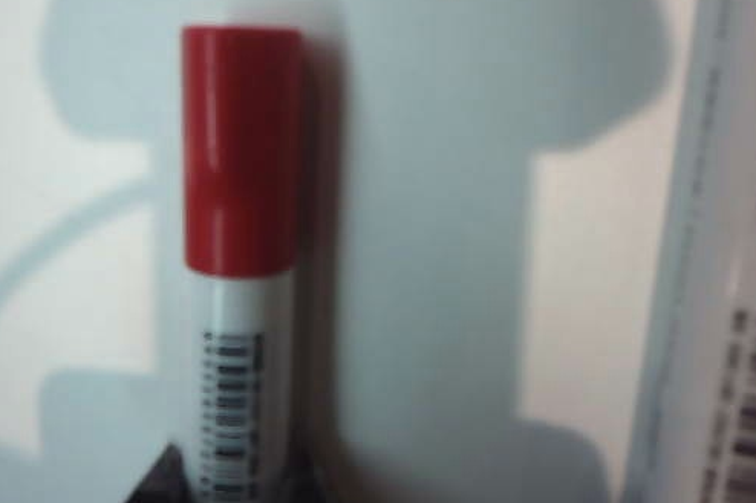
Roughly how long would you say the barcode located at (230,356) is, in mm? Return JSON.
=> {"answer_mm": 21}
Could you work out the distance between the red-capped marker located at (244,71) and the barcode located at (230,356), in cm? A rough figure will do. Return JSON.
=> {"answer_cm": 3}
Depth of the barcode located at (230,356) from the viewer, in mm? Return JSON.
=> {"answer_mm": 84}
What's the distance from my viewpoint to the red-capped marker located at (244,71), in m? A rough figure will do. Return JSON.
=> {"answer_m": 0.08}
